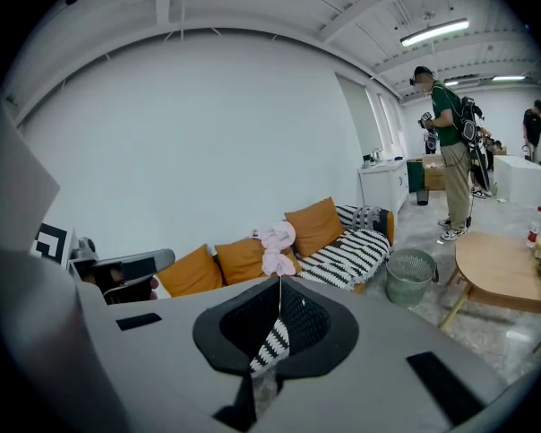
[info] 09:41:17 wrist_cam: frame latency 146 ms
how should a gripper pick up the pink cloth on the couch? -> pinch a loose fold of it gently and lift slowly so it doesn't snag.
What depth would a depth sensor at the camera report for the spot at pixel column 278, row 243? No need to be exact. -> Around 32 inches.
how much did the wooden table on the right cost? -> can't tell from a photo
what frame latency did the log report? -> the log reported a frame latency of 146 ms.
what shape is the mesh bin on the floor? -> it's roughly a cylinder, open at the top.
